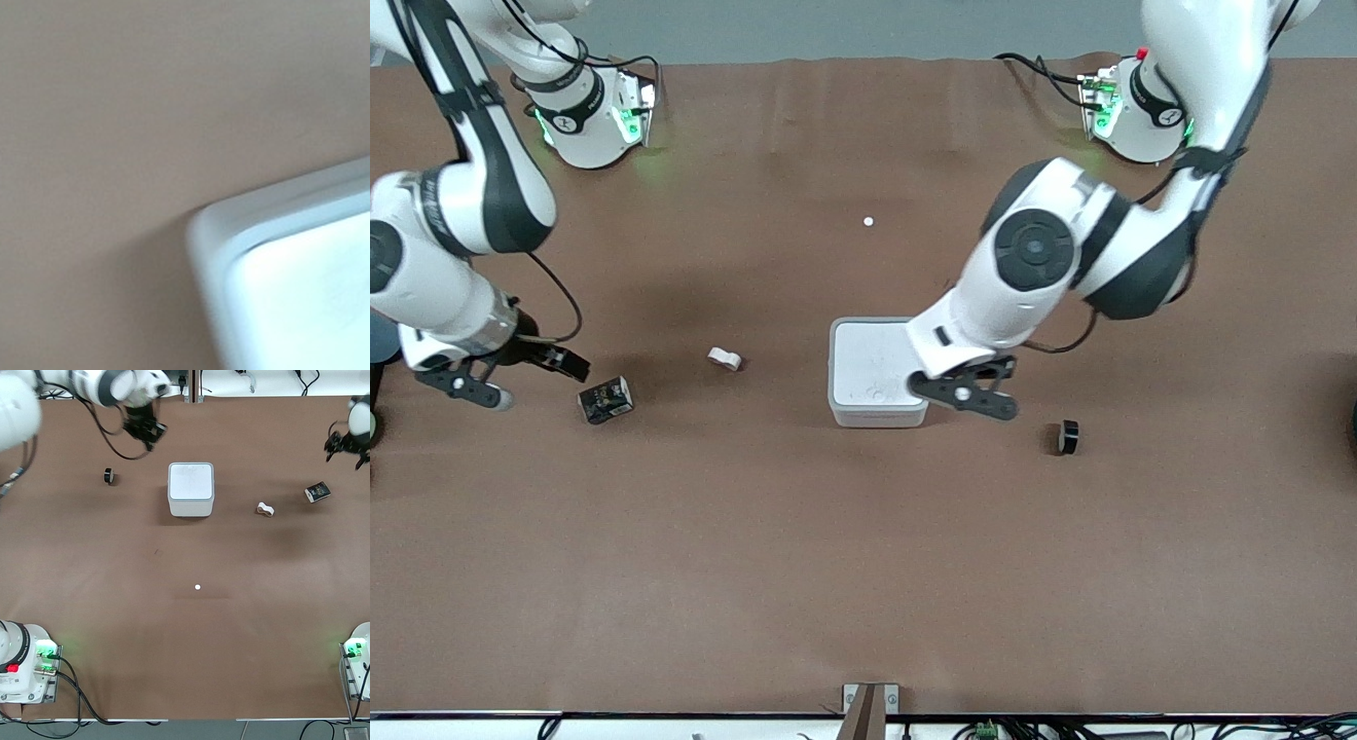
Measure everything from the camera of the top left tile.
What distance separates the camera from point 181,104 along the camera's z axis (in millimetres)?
354

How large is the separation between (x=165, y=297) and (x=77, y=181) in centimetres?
8.5

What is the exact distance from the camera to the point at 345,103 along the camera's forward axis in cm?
36.3

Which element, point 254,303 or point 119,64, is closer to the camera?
point 254,303

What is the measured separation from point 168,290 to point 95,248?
0.050 metres

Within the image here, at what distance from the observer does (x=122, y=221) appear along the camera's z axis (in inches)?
14.02

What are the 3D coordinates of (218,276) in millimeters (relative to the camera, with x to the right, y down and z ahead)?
(13, 36, 239)

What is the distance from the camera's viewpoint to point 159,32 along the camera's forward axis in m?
0.349

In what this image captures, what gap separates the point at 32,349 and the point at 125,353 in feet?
0.180

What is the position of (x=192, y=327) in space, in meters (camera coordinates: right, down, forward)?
(0.005, 0.086, 0.366)

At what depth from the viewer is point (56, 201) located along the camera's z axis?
352mm

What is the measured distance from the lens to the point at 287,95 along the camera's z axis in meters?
0.359

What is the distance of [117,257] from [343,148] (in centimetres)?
14.5

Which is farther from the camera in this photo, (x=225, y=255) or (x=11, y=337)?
(x=11, y=337)

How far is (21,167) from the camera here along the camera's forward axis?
0.348m

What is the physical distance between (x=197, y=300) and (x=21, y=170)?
12.6 cm

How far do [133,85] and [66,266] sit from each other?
0.109m

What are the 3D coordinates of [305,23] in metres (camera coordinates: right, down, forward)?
(0.066, -0.089, 0.357)

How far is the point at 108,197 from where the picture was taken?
35.4 centimetres

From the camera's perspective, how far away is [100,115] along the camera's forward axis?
35.0 centimetres

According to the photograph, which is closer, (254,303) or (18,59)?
(254,303)
